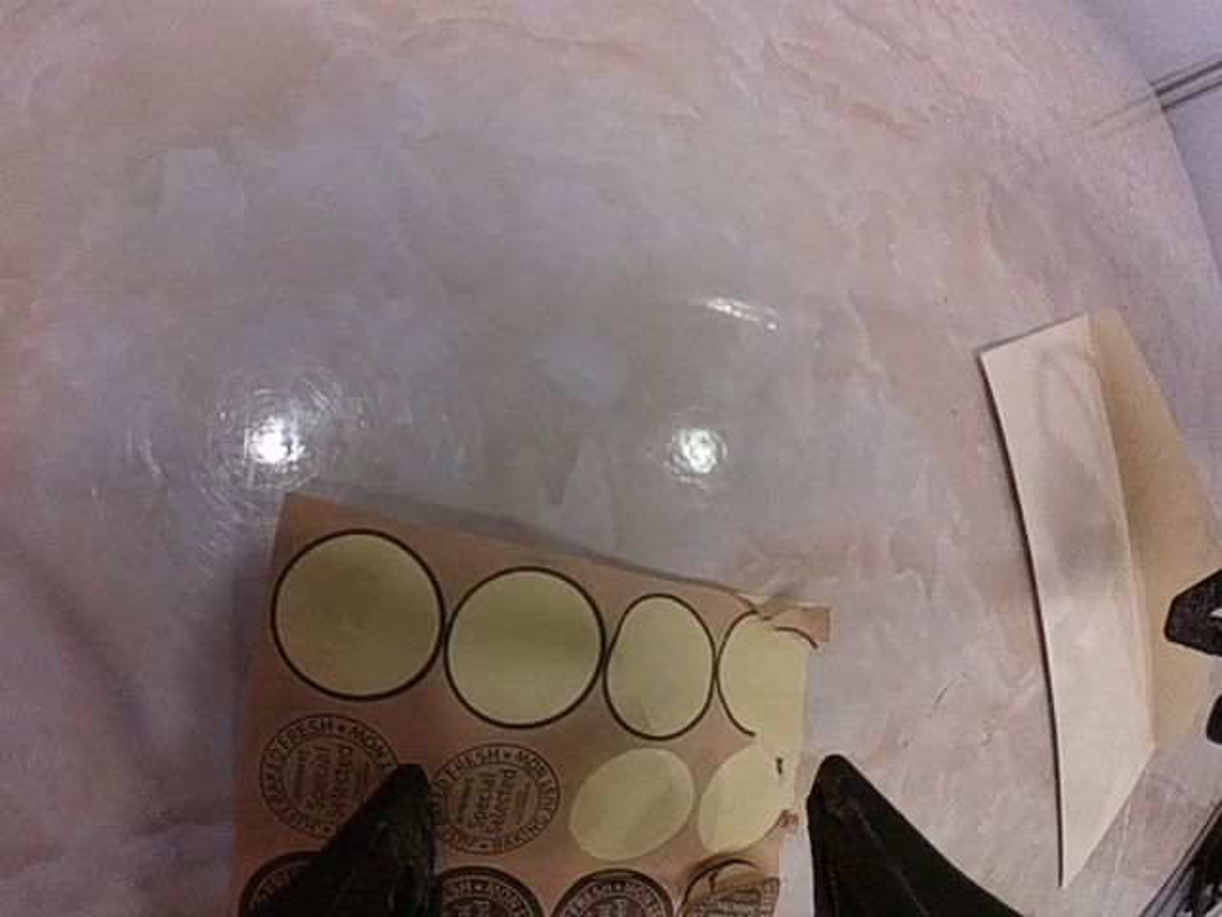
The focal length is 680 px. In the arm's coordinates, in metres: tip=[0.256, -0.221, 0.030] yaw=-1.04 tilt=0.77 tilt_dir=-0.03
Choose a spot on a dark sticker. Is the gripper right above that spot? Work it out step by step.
Dark sticker: pixel (499, 791)
Where the gripper would land: (570, 765)
Gap right in the picture: about -0.014 m
Gap up in the picture: about -0.004 m
Picture right, in the arm's axes = (cos(yaw), sin(yaw)) = (cos(-1.04), sin(-1.04)) = (0.506, -0.862)
Picture up, in the arm's axes = (-sin(yaw), cos(yaw)) = (0.862, 0.506)
Move = gap right * picture right + gap up * picture up = -0.014 * (0.506, -0.862) + (-0.004) * (0.862, 0.506) = (-0.011, 0.010) m
Goal = tip + move = (0.256, -0.221) + (-0.011, 0.010) = (0.245, -0.211) m
Length of the move = sqrt((-0.011)^2 + 0.010^2) = 0.015 m
Lined up (within 0.02 m)? 0.015 < 0.02, so yes
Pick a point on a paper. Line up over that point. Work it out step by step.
Paper: pixel (1117, 520)
Where the gripper would land: (570, 765)
Gap right in the picture: about 0.249 m
Gap up in the picture: about 0.044 m
Picture right, in the arm's axes = (cos(yaw), sin(yaw)) = (cos(-1.04), sin(-1.04)) = (0.506, -0.862)
Picture up, in the arm's axes = (-sin(yaw), cos(yaw)) = (0.862, 0.506)
Move = gap right * picture right + gap up * picture up = 0.249 * (0.506, -0.862) + 0.044 * (0.862, 0.506) = (0.164, -0.192) m
Goal = tip + move = (0.256, -0.221) + (0.164, -0.192) = (0.420, -0.413) m
Length of the move = sqrt(0.164^2 + (-0.192)^2) = 0.253 m
Lined up before moving (within 0.02 m)? 0.253 >= 0.02, so no
